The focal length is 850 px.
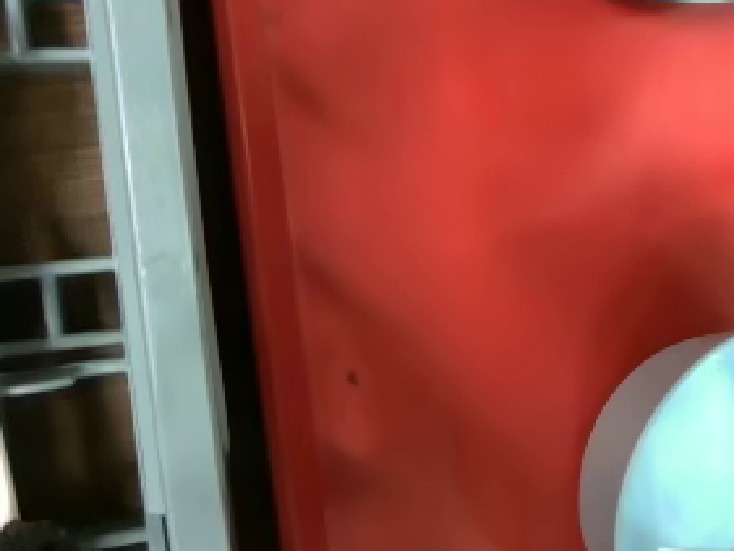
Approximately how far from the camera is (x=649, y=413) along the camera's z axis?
0.807 feet

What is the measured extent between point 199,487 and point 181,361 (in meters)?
0.022

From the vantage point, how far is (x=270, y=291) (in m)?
0.235

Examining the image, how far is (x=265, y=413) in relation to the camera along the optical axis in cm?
23.7

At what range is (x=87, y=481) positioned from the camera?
24.0cm

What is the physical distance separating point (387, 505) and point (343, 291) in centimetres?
6.6

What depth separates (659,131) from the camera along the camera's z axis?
0.273 meters

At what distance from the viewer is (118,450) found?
0.241 metres

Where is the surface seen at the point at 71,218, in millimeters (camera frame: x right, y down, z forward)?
(-76, -15, 236)

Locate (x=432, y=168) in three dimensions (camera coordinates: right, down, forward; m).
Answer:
(0.020, -0.032, 0.256)

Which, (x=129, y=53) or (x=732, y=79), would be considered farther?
(x=732, y=79)

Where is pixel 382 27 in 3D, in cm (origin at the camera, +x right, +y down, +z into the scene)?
(0.5, -7.3, 25.0)

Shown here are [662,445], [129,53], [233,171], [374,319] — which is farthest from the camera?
[662,445]

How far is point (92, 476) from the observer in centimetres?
24.0

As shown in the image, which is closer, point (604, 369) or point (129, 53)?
point (129, 53)

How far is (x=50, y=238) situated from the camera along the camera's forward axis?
236 mm

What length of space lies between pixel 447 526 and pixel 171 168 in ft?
0.533

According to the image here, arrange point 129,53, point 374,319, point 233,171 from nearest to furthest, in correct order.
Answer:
point 129,53, point 233,171, point 374,319

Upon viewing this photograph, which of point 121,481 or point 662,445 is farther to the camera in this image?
point 662,445

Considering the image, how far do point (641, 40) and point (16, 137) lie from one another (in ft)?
0.617

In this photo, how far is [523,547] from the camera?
0.269m

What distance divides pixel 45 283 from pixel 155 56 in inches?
3.91

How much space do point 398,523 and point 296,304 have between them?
0.074 meters
